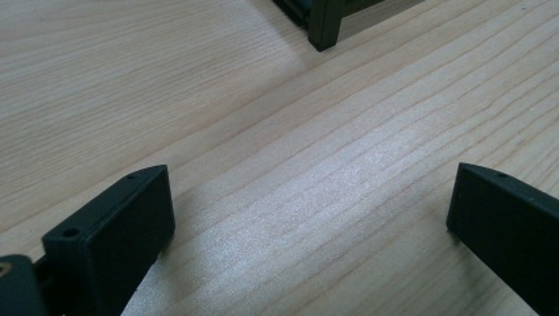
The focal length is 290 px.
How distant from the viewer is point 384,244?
0.132m

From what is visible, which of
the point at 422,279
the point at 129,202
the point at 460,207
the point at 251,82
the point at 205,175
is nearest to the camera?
the point at 129,202

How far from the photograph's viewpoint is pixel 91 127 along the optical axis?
15.7 cm

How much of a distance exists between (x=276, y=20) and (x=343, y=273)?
0.543 ft

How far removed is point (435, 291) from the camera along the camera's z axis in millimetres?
123

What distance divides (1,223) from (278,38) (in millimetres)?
179

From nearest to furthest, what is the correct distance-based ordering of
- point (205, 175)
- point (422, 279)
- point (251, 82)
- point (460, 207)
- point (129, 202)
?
point (129, 202), point (460, 207), point (422, 279), point (205, 175), point (251, 82)

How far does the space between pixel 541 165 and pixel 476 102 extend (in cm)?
4.7

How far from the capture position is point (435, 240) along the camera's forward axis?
5.23 inches

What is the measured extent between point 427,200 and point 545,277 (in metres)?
0.069

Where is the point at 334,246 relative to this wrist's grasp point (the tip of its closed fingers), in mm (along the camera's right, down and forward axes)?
(15, 33, 17)

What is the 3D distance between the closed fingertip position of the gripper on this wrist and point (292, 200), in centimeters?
3.0

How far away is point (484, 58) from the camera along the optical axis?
184mm

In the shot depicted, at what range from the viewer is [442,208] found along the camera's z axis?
140 millimetres

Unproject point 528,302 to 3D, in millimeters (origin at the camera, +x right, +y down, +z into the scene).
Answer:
(68, 40, 79)

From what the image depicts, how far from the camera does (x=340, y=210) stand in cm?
13.9

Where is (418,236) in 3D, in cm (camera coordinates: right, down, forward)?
(6.5, 3.7, 13.4)

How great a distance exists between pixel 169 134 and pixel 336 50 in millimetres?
116

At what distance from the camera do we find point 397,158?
151 mm

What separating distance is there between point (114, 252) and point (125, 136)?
0.100 m

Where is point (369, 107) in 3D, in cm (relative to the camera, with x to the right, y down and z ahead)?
(5.2, -3.0, 16.6)

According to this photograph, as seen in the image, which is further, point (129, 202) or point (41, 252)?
point (41, 252)

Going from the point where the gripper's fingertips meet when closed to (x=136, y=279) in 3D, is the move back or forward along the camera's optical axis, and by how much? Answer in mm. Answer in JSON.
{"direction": "back", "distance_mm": 32}

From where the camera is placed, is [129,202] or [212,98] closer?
[129,202]

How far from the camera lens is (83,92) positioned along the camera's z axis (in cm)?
16.7

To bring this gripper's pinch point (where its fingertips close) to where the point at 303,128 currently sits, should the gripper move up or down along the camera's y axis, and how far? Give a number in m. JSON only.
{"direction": "up", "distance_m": 0.024}
